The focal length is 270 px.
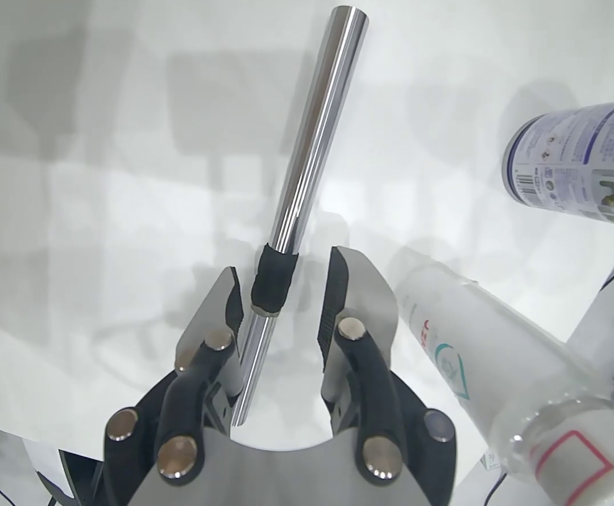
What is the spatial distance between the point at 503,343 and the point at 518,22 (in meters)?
0.14

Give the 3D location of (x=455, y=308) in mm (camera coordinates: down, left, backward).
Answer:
(24, -61, -114)

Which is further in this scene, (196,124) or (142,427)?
(196,124)

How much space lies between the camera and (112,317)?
0.16 m

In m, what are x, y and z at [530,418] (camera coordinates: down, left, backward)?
(0.045, -0.060, -0.071)

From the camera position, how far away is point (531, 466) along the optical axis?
69 mm

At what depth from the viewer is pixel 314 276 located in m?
0.16

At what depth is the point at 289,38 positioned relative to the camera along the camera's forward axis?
0.395ft

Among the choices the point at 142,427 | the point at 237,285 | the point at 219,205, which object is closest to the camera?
the point at 142,427

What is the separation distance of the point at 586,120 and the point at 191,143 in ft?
0.55

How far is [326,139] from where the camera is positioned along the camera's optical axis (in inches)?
4.99

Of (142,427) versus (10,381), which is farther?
(10,381)

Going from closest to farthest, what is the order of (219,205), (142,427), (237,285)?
1. (142,427)
2. (237,285)
3. (219,205)

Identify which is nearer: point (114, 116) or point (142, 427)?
point (142, 427)

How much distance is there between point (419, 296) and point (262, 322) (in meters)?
0.09

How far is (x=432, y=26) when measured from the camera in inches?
4.72

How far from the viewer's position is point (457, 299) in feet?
0.39

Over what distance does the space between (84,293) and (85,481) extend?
621mm

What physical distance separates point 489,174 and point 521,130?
2.5 cm

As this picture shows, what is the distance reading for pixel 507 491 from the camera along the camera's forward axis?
114.0 centimetres

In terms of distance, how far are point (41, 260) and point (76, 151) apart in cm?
7.2

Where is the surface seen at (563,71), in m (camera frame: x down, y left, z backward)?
(-0.088, -0.125, -0.126)

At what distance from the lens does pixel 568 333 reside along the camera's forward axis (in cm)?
17.2
